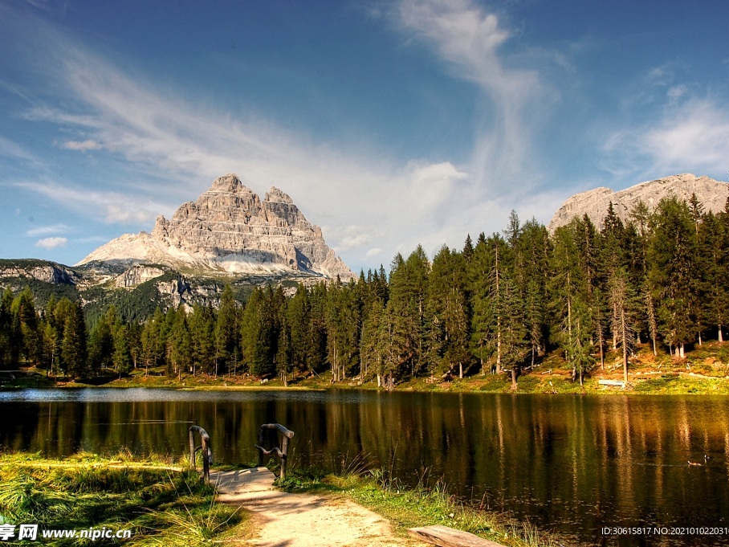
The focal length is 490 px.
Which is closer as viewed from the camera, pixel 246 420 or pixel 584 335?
pixel 246 420

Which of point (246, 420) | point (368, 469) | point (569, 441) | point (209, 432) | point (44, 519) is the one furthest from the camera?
point (246, 420)

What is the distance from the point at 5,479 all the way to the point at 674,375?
6606cm

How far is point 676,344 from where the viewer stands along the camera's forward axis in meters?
63.6

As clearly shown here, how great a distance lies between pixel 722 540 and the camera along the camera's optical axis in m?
14.5

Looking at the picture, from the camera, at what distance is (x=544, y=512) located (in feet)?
56.0

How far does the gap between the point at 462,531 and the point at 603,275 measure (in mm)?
76119

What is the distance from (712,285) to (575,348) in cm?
2025

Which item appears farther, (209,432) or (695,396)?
(695,396)

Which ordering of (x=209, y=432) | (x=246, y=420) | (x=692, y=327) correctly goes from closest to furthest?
(x=209, y=432)
(x=246, y=420)
(x=692, y=327)

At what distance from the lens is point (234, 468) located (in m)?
20.0

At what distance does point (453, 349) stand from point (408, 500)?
65.1 m

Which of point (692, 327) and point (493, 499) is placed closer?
point (493, 499)

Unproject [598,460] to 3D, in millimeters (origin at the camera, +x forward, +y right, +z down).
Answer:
(24580, 11944, 9549)

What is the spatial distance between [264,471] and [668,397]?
1962 inches

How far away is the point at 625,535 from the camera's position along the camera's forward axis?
15.0 metres

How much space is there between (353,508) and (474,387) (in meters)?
63.6

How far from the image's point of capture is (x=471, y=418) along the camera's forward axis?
138ft

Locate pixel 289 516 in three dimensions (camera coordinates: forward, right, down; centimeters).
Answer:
(1274, -196, 634)

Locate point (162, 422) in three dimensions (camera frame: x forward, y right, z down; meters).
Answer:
(42.58, -17.55, 13.01)

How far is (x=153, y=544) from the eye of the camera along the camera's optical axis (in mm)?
9239

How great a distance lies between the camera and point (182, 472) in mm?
17658

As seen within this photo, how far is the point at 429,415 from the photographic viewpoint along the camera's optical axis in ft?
150
